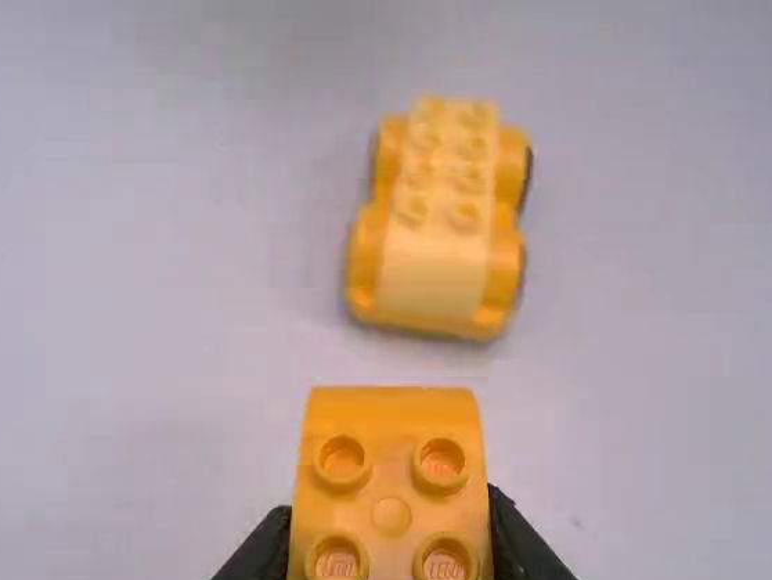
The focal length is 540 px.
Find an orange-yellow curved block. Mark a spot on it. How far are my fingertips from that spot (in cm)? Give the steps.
Where the fingertips would meet: at (392, 533), depth ≈ 9.5 cm
Orange-yellow curved block: at (437, 242), depth ≈ 16.5 cm
Ahead = object depth - fingertip depth = 16.5 - 9.5 = 7.0 cm
Right of the fingertips ≈ 1.4 cm
Down from the fingertips ≈ -6.3 cm
Total distance = sqrt(ahead^2 + right^2 + down^2) = sqrt(7.0^2 + 1.4^2 + (-6.3)^2) = 9.5 cm
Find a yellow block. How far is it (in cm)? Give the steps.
Location: (392, 577)
Edge pixels: (292, 526), (489, 526)
Size in the image = 489 - 292 = 197 px
Actual size ≈ 3.2 cm
Depth = focal length * actual size / size in the image = 540 * 3.2 / 197 = 8.8 cm
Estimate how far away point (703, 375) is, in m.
0.188
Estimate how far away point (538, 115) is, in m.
0.254
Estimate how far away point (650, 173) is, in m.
0.236
